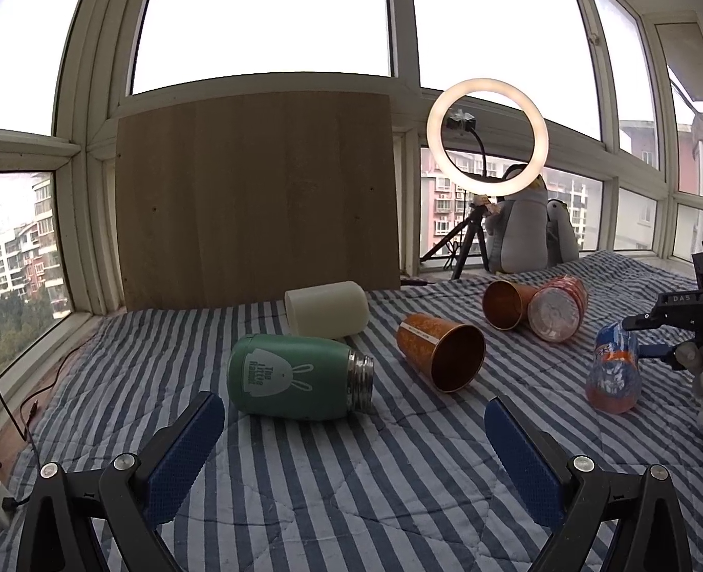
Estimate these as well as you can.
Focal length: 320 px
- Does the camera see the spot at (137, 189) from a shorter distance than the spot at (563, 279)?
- No
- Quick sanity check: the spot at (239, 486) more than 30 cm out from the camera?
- No
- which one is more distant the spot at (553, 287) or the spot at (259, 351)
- The spot at (553, 287)
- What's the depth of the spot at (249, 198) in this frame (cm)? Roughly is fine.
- About 53 cm
